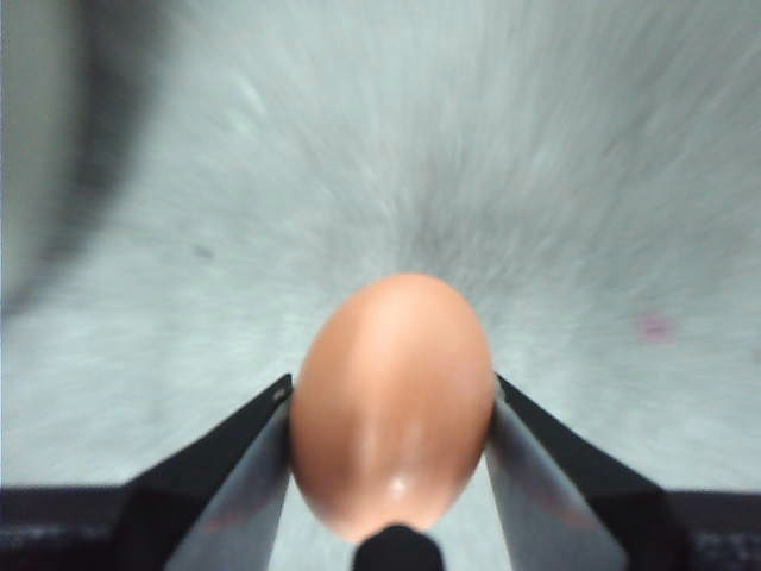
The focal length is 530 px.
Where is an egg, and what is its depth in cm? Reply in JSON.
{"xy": [392, 401], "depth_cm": 9.6}
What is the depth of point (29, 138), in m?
0.154
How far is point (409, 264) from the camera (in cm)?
19.2
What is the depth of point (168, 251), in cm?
19.8
